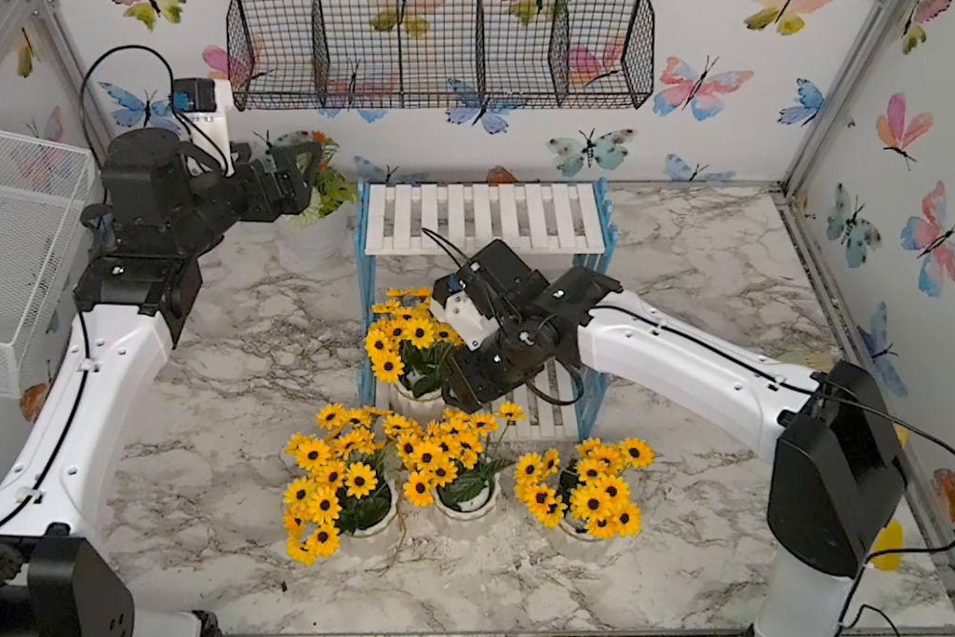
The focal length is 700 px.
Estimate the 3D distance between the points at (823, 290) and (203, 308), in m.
0.99
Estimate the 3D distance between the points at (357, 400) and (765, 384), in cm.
46.9
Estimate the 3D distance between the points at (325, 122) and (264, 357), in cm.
40.5
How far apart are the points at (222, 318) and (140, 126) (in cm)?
37.1
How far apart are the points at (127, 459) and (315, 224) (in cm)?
40.2
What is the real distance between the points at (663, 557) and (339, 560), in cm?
39.0
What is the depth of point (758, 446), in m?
0.51
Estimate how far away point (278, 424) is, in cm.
95.3
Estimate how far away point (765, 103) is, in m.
1.15
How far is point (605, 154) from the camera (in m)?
1.23
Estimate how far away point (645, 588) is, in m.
0.82
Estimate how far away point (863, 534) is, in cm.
48.0
